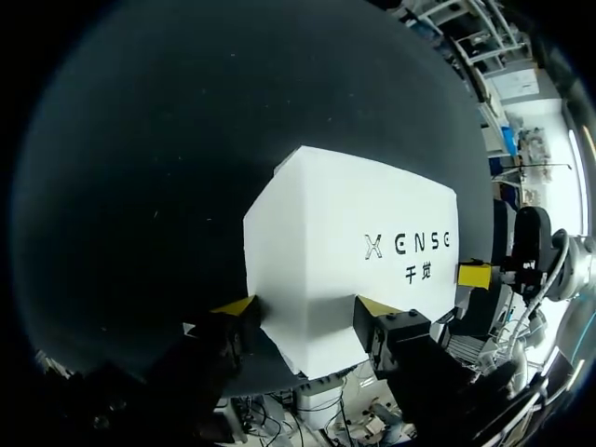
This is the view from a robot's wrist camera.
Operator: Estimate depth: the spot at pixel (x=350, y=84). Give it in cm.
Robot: 16.3
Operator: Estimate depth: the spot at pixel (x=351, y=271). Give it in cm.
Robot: 11.0
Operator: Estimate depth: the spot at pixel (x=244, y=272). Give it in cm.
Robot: 13.1
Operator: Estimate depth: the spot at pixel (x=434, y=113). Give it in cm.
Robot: 23.4
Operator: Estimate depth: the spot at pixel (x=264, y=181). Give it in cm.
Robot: 13.5
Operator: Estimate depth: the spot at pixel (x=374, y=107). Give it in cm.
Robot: 17.6
